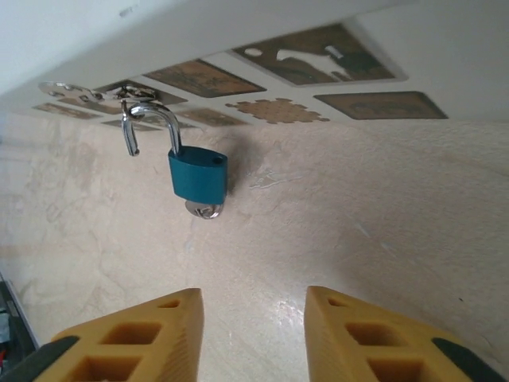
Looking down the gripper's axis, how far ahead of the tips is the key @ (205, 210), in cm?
About 6.0 centimeters
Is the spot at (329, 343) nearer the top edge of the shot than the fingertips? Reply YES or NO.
NO
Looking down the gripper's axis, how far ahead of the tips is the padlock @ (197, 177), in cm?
About 4.7 centimeters
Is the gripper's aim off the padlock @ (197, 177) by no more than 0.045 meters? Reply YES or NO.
YES
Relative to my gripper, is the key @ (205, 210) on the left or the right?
Left
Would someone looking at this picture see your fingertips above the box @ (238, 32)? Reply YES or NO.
NO
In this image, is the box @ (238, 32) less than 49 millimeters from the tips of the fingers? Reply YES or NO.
NO
